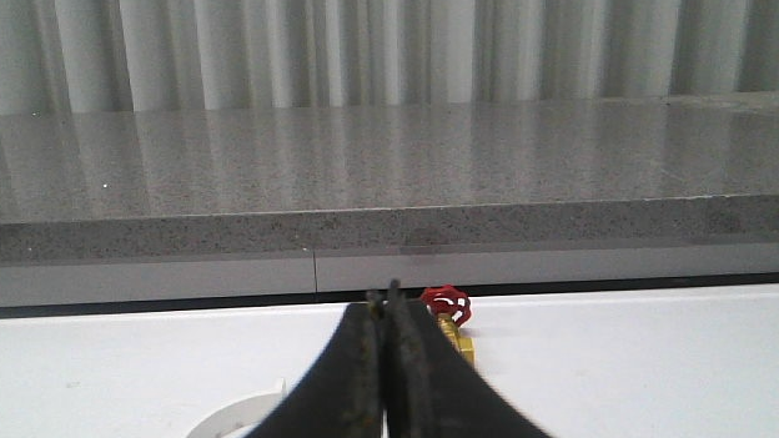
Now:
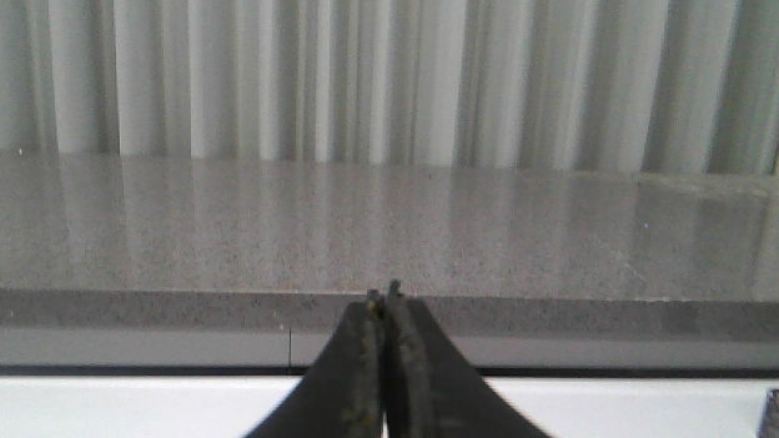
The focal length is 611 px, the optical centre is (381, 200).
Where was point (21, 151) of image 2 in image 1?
[36, 114]
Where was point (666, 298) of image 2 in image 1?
[707, 195]
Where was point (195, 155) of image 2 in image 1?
[209, 107]
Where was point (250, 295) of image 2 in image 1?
[270, 216]
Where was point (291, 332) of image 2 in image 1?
[315, 255]
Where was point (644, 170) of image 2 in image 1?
[673, 93]
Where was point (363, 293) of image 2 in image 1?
[387, 209]
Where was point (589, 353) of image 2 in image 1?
[628, 260]
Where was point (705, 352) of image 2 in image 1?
[752, 252]
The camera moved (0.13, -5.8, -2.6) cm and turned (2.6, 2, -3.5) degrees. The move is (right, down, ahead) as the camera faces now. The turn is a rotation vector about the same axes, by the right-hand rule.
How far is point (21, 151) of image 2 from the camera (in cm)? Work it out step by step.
Same point in image 1: (36, 114)
Lens distortion: small
Without the rotation = (36, 114) rotated by (-2.6, -2, 3.5) degrees = (15, 119)
Parallax in y = 119 - 151 = -32 px
Pixels from centre = 119 - 200 = -81 px
Depth = (focal length * move down - pixels from centre * move ahead) / parallax = (611 * (-5.8) - (-81) * (-2.6)) / (-32) = (-3543.8 - 210.6) / (-32) = -3754.4 / (-32) = 117.3 cm
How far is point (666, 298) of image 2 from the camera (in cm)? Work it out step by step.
Same point in image 1: (707, 195)
Lens distortion: small
Without the rotation = (707, 195) rotated by (-2.6, -2, 3.5) degrees = (679, 242)
Parallax in y = 242 - 298 = -56 px
Pixels from centre = 242 - 200 = 42 px
Depth = (focal length * move down - pixels from centre * move ahead) / parallax = (611 * (-5.8) - 42 * (-2.6)) / (-56) = (-3543.8 - (-109.2)) / (-56) = -3434.6 / (-56) = 61.3 cm
